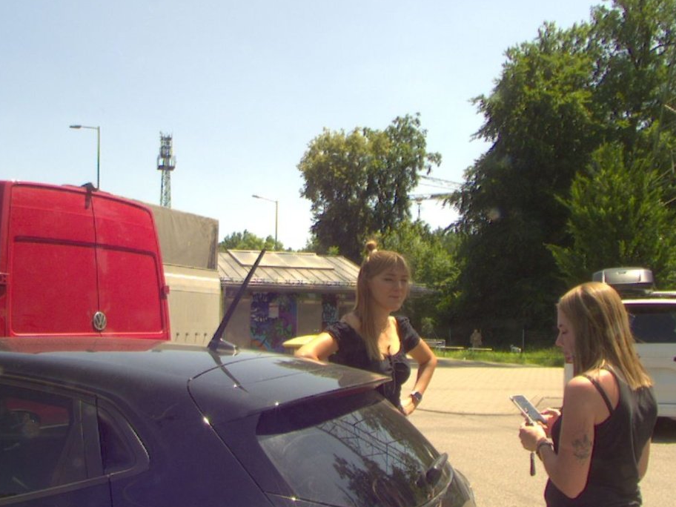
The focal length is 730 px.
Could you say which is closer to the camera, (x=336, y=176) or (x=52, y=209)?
(x=52, y=209)

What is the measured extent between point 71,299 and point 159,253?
1.13 meters

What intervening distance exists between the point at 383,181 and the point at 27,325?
2411 inches

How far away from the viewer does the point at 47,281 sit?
4.90 m

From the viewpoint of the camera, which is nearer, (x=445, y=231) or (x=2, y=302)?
(x=2, y=302)

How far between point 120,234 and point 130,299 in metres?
0.50

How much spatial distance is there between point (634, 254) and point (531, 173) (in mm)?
23185

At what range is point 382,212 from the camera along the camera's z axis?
63.2 meters

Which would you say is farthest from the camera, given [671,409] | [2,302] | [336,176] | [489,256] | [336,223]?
[336,223]

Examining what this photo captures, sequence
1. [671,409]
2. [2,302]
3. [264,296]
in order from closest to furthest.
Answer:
[671,409] → [2,302] → [264,296]

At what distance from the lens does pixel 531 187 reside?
52.2 metres

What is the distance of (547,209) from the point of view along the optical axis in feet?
182

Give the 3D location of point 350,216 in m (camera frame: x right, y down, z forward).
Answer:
(0.93, -3.18, 66.98)

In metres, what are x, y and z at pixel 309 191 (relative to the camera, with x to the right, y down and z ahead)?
(-2.69, -5.25, 65.66)

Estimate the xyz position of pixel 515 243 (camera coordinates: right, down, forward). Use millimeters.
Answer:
(11599, -532, 51502)

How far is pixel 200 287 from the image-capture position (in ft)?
29.7

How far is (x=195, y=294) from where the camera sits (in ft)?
29.4

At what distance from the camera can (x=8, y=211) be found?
15.5 ft

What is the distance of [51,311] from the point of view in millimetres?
4904

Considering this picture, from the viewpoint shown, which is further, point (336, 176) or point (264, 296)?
point (336, 176)

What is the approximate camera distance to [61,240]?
5076 millimetres

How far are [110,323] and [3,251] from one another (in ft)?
3.42

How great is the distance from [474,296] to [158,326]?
4975 centimetres
